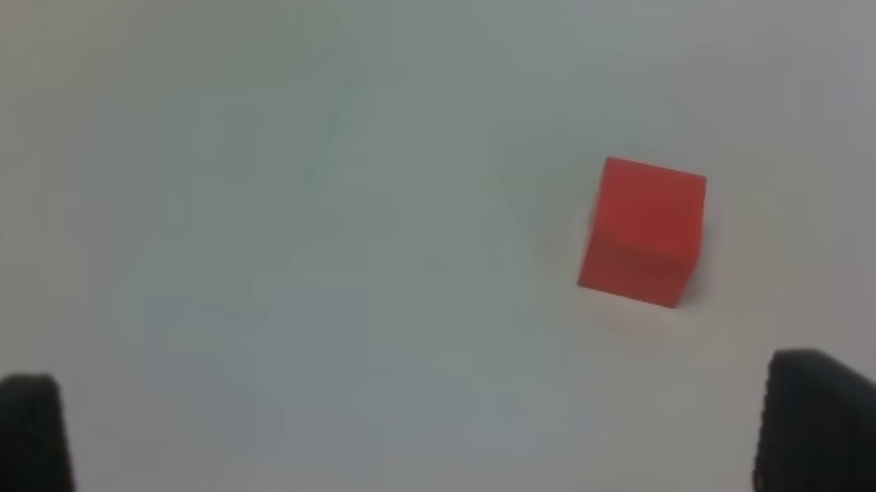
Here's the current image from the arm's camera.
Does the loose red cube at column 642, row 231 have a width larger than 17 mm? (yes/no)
yes
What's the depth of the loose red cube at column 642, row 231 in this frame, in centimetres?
37.6 cm
